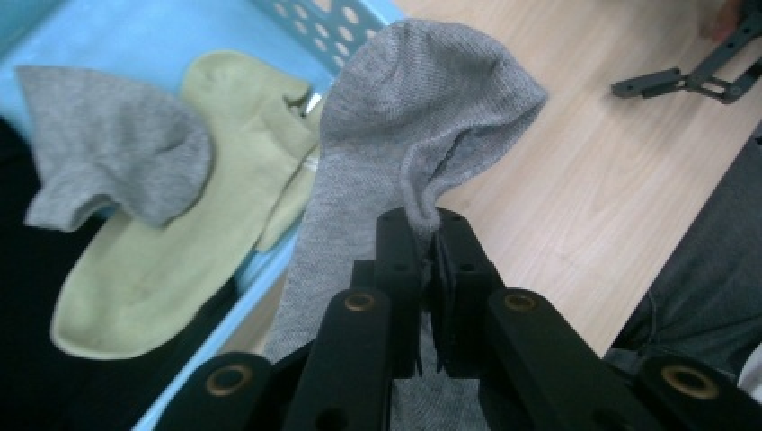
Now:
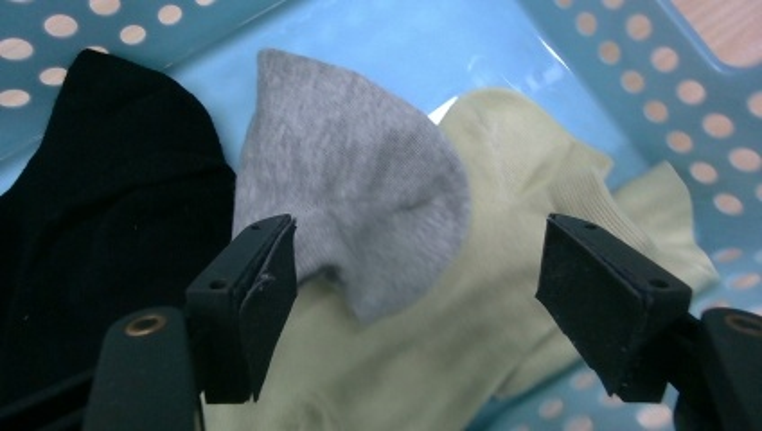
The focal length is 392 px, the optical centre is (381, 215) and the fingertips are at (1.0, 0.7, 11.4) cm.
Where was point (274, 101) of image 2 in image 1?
[36, 101]
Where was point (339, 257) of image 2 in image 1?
[107, 189]
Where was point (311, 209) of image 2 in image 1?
[83, 165]
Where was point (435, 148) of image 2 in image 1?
[165, 106]
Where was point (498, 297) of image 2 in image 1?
[245, 190]
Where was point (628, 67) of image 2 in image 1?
[293, 18]
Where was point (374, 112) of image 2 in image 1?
[110, 93]
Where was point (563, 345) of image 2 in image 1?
[285, 209]
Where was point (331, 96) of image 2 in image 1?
[73, 89]
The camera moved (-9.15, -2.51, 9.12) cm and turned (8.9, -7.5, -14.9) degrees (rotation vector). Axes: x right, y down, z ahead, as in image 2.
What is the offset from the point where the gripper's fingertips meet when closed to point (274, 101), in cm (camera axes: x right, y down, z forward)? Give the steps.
Match in image 1: (36, 101)
Lens distortion: small
Corrected for the turn = (36, 101) rotated by (-8.9, 7.5, 14.9) degrees = (157, 105)
Disparity in x = 157 − 274 = -117 px
Pixels from centre = 157 − 381 = -224 px
Depth = (focal length × move right − pixels from centre × move ahead) ÷ disparity = (392 × (-9.15) − (-224) × 9.12) ÷ (-117) = (-3586.8 − (-2042.88)) ÷ (-117) = -1543.92 ÷ (-117) = 13.2 cm
Right of the camera = (x − centre x) × depth ÷ focal length = (274 − 381) × 13.2 ÷ 392 = -3.6 cm
Down from the camera = (y − centre y) × depth ÷ focal length = (101 − 215) × 13.2 ÷ 392 = -3.8 cm
Offset = (right, down, depth) − fingertips = (-3.6, -3.8, 13.2) − (1.0, 0.7, 11.4) = (-4.6, -4.5, 1.8) cm
Between the fingers? no
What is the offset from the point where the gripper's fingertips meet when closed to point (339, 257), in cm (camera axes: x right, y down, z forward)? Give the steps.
Match in image 1: (107, 189)
Lens distortion: small
Corrected for the turn = (107, 189) rotated by (-8.9, 7.5, 14.9) degrees = (186, 192)
Disparity in x = 186 − 339 = -153 px
Pixels from centre = 186 − 381 = -195 px
Depth = (focal length × move right − pixels from centre × move ahead) ÷ disparity = (392 × (-9.15) − (-195) × 9.12) ÷ (-153) = (-3586.8 − (-1778.4)) ÷ (-153) = -1808.4 ÷ (-153) = 11.8 cm
Right of the camera = (x − centre x) × depth ÷ focal length = (339 − 381) × 11.8 ÷ 392 = -1.3 cm
Down from the camera = (y − centre y) × depth ÷ focal length = (257 − 215) × 11.8 ÷ 392 = 1.3 cm
Offset = (right, down, depth) − fingertips = (-1.3, 1.3, 11.8) − (1.0, 0.7, 11.4) = (-2.3, 0.6, 0.4) cm
Between the fingers? maybe
